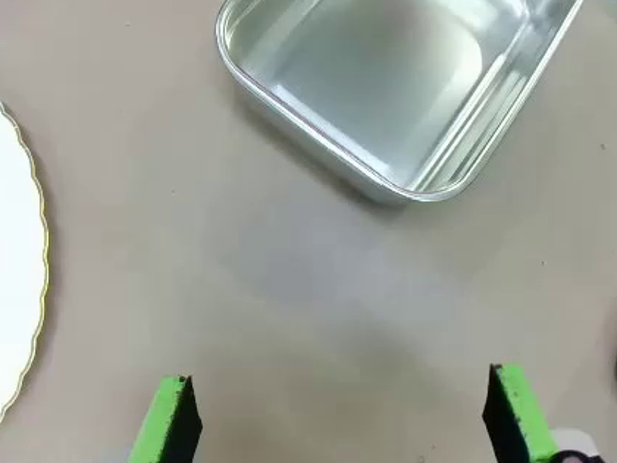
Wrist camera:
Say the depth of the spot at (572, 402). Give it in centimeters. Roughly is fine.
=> 26 cm.
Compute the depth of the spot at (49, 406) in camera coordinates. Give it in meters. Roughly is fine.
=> 0.23 m.
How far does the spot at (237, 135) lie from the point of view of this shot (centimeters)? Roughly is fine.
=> 26 cm.
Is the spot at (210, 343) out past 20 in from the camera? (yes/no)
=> No.
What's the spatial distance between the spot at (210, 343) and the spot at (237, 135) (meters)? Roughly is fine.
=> 0.10 m.
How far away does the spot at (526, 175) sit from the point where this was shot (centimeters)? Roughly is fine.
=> 27 cm.
